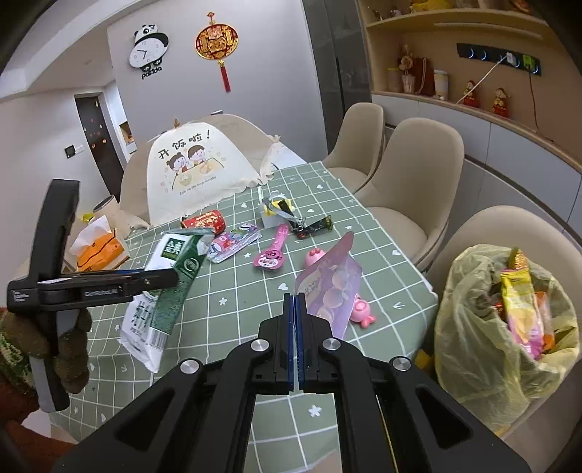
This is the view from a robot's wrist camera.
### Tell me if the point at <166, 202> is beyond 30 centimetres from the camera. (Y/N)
Y.

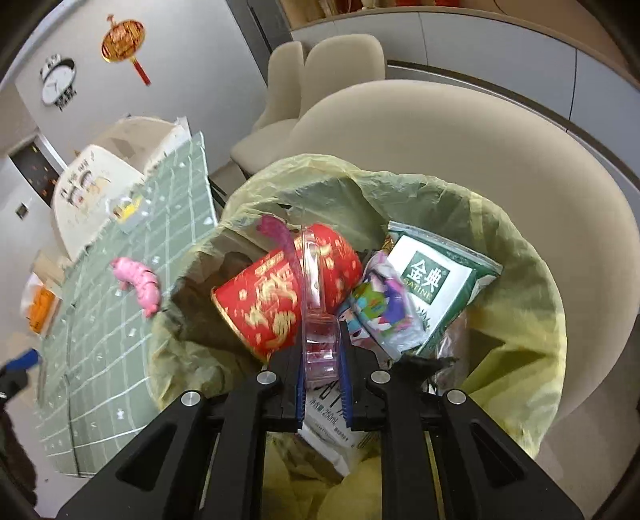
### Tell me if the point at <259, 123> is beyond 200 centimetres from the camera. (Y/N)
N.

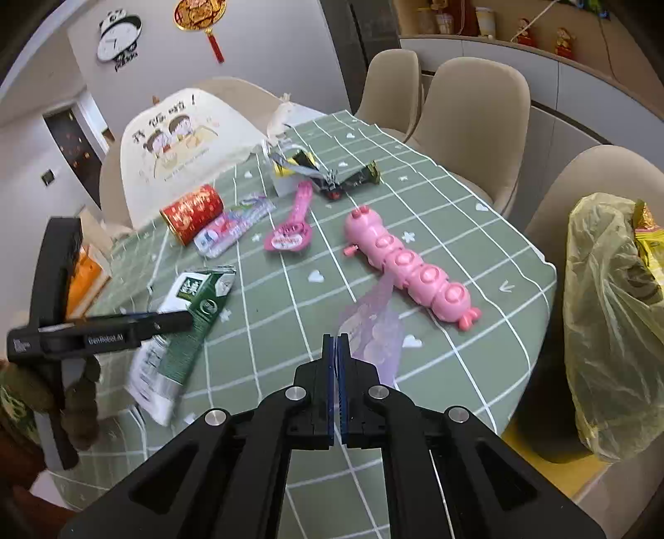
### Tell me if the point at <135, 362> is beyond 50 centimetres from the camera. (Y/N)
N.

